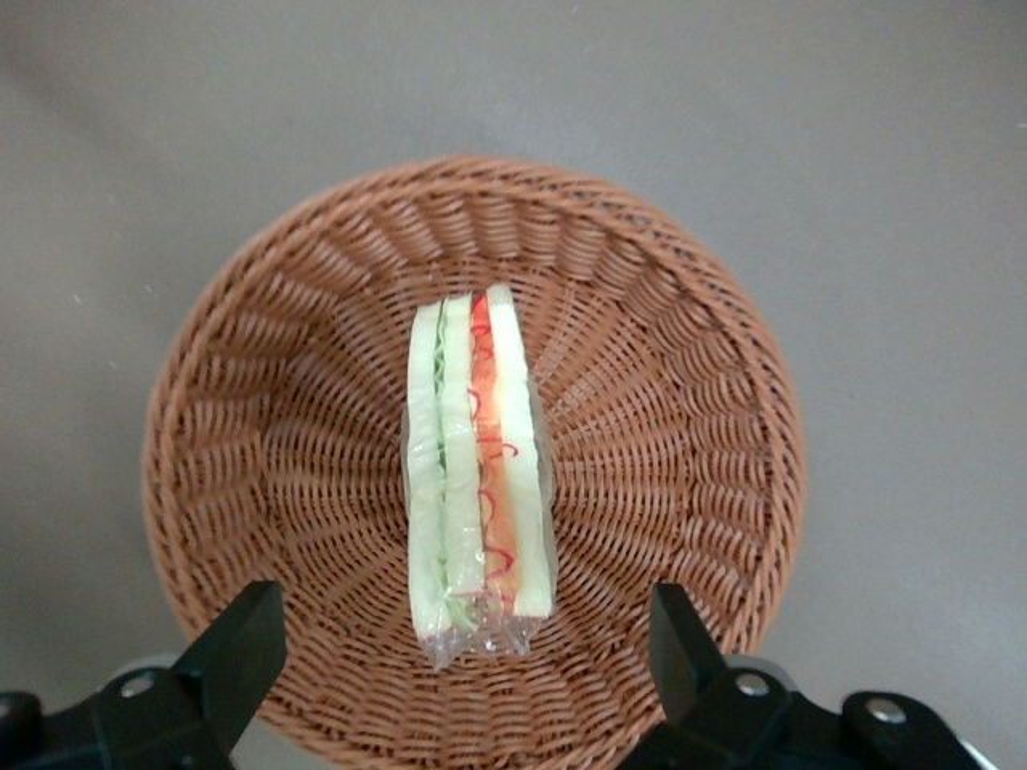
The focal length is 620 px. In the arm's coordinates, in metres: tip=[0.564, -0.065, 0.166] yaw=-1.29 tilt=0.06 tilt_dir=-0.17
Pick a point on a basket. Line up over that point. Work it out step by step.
Basket: at (273, 480)
Where the gripper would land: (477, 531)
Gap right in the image ≈ -0.107 m
Gap up in the image ≈ -0.008 m (measured in the arm's xy plane; from this camera angle, the point appears above the landing spot)
Image right, in the arm's axes = (cos(yaw), sin(yaw)) = (cos(-1.29), sin(-1.29)) = (0.277, -0.961)
Image up, in the arm's axes = (-sin(yaw), cos(yaw)) = (0.961, 0.277)
Move = gap right * image right + gap up * image up = -0.107 * (0.277, -0.961) + (-0.008) * (0.961, 0.277) = (-0.037, 0.101) m
New position = tip + move = (0.564, -0.065) + (-0.037, 0.101) = (0.527, 0.036) m
Distance to move = sqrt((-0.037)^2 + 0.101^2) = 0.108 m
Already lined up (within 0.02 m)? 0.108 >= 0.02, so no
